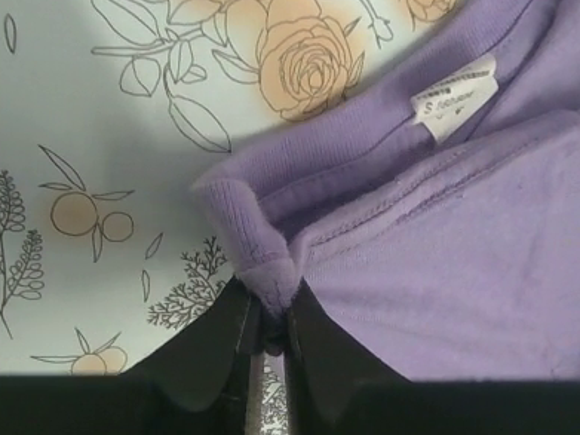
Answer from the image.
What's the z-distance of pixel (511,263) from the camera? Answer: about 21.3 cm
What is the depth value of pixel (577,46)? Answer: about 17.6 cm
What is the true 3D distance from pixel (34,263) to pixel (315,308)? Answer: about 7.2 cm
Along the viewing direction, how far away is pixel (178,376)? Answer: about 7.9 cm
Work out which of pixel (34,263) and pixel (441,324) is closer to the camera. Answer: pixel (34,263)
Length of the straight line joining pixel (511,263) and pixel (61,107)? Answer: about 16.2 cm
